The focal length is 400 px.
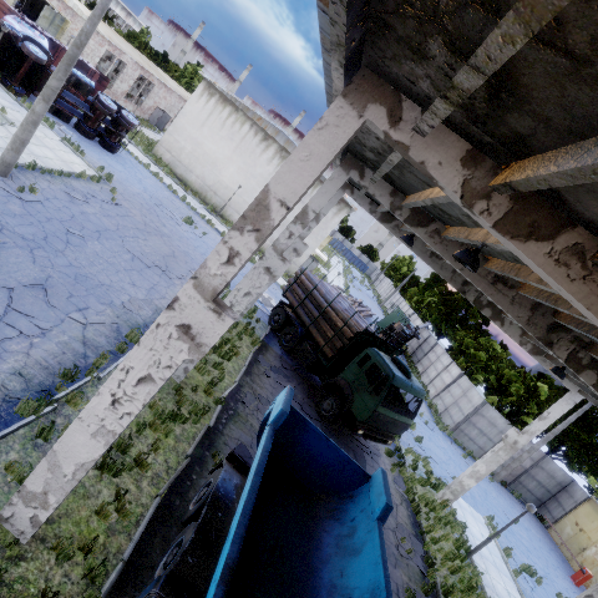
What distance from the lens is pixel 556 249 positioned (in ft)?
14.3

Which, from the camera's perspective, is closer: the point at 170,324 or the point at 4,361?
the point at 170,324

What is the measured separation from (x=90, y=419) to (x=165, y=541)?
378 cm

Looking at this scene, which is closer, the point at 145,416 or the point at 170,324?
the point at 170,324

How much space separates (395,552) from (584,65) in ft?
47.7

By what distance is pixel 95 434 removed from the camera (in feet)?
17.5

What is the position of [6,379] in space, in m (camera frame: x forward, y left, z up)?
(7.58, 5.84, -1.59)

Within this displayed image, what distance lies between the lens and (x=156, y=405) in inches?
391

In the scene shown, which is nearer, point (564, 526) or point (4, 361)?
point (4, 361)

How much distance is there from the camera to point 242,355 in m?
16.2

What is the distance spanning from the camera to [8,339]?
8.34 m

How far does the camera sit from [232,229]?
181 inches

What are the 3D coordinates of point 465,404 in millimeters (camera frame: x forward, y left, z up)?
(32409, -12747, -8090)

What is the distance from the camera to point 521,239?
14.3 ft

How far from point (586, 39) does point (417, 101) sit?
2.30m

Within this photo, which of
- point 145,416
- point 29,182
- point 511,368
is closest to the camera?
point 145,416

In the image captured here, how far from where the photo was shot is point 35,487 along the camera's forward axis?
562 cm

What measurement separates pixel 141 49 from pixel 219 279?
240ft

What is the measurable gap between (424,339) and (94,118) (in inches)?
1559

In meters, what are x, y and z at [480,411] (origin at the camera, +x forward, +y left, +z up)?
(30.90, -13.21, -8.24)

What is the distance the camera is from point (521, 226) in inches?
170

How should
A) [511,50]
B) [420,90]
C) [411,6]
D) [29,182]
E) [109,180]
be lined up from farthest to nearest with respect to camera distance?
[109,180], [29,182], [420,90], [411,6], [511,50]

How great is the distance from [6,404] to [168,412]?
367 centimetres
